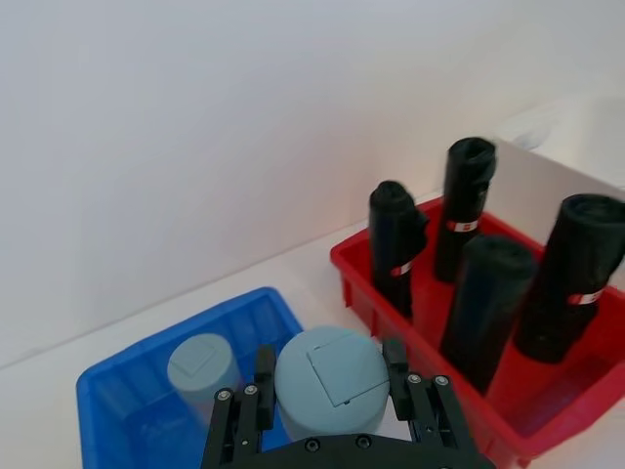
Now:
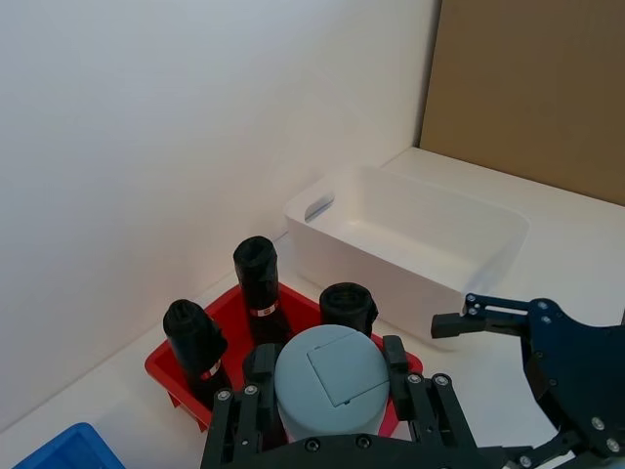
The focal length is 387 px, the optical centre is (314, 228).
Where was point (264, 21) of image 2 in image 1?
out of view
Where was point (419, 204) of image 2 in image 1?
out of view
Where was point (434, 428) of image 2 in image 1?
on the gripper
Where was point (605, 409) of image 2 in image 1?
out of view
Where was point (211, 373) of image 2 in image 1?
[402, 271]
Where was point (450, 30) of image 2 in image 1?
out of view
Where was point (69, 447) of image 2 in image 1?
[258, 305]
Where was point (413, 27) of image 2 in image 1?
out of view
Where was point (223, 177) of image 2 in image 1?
[431, 85]
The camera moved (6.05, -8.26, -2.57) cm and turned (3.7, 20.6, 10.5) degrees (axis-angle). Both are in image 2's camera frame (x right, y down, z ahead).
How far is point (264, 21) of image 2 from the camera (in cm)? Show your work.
In image 1: out of view, so can't triangulate
Depth: about 48.3 cm
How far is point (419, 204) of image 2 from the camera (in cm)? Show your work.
In image 1: out of view, so can't triangulate
Depth: about 61.4 cm
